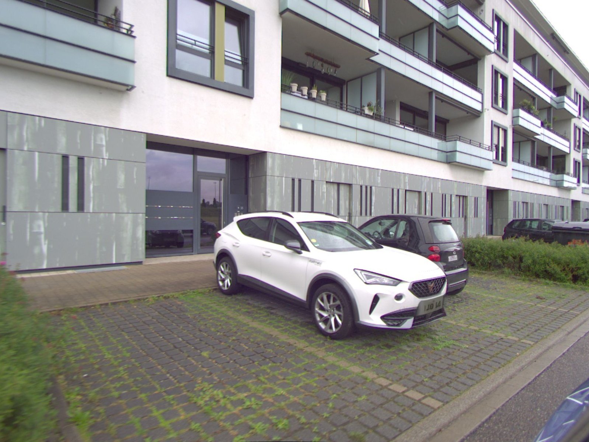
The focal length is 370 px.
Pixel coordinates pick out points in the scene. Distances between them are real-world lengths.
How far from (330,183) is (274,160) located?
2.93 metres

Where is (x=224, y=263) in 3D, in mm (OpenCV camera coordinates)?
(-1311, 766, 6776)

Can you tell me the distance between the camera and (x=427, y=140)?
61.0 ft

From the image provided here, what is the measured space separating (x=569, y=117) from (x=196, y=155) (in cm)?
4182

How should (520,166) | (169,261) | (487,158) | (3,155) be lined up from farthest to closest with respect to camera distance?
(520,166), (487,158), (169,261), (3,155)

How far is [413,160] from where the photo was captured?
58.1 ft

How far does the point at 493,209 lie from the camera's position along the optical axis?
2715cm

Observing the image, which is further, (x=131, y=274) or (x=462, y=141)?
(x=462, y=141)

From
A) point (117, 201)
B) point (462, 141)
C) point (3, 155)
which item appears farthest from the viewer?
point (462, 141)

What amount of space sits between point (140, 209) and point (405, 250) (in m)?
6.69

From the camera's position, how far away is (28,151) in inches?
299

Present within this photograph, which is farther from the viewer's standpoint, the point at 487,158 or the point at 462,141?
the point at 462,141

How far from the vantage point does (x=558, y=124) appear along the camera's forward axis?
38713 millimetres

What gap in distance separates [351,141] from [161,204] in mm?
7793

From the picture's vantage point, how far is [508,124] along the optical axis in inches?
1017

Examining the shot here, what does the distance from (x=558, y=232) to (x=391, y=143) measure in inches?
293

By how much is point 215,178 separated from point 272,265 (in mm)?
6874

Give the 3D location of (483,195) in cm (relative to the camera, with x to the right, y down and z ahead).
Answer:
(1178, -155, 2319)

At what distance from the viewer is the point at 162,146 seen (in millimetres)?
11241

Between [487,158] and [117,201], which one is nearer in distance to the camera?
[117,201]

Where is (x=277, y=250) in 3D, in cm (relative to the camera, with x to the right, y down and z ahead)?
(-26, 43, 556)

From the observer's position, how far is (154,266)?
8865 millimetres

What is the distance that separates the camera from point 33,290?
619cm
